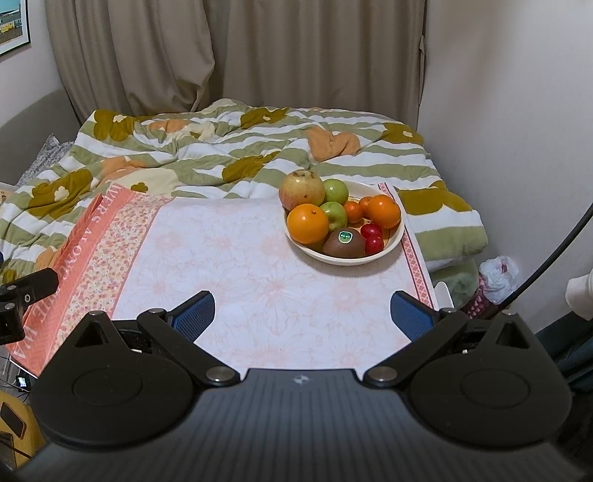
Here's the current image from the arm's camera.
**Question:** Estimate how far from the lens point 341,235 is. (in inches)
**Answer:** Looks like 15.5 in.

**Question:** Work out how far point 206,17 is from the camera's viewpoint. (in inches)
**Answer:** Estimated at 41.4 in.

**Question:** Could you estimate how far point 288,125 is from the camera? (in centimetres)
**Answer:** It's 119.3 cm away.

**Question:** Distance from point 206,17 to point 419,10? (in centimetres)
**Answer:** 109.1 cm or so.

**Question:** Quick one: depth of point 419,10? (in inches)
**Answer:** Approximately 39.0 in.

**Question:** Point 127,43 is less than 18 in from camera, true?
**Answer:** No

